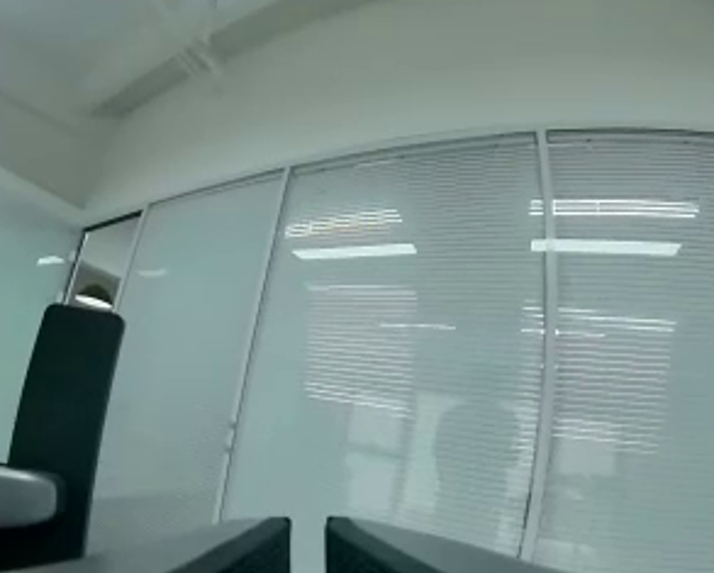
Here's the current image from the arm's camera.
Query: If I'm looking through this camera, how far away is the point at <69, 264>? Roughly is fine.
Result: Around 251 centimetres
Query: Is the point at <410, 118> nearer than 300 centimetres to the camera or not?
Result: Yes
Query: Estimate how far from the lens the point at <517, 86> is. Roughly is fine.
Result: Around 141 centimetres
